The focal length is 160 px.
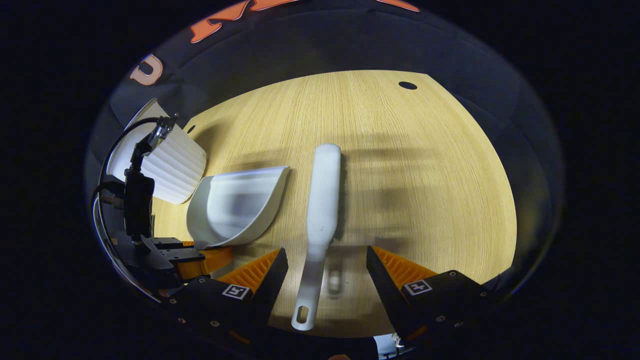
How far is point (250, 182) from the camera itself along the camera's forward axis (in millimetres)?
247

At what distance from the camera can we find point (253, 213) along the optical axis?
227mm

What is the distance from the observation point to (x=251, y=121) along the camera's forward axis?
1.048 ft

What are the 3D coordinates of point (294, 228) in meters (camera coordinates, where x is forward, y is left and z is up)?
(0.204, 0.028, -0.047)

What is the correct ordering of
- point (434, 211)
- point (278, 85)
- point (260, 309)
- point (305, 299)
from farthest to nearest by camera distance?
point (278, 85)
point (434, 211)
point (305, 299)
point (260, 309)

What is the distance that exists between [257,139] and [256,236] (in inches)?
8.17

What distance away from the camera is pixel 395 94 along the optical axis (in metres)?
0.261

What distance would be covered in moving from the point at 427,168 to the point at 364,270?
17.3 cm

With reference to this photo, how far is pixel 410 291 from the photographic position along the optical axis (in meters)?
0.064

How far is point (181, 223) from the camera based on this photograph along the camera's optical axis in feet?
0.864

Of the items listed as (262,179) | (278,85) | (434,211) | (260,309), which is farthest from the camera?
(278,85)

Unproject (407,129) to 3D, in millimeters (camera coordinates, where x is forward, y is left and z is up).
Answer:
(220, -149, 122)

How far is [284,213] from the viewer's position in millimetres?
215

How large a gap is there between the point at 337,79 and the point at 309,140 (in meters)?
0.261

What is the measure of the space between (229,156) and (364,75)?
412 millimetres

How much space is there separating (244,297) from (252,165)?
0.243 meters

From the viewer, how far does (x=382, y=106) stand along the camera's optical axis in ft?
0.829

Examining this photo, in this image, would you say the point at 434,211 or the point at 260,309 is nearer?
the point at 260,309

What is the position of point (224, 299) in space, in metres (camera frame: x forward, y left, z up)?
(0.058, 0.048, -0.062)

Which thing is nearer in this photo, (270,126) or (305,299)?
(305,299)

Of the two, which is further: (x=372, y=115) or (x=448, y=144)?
(x=372, y=115)

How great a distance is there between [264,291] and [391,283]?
0.084 meters

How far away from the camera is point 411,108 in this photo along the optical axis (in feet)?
0.777
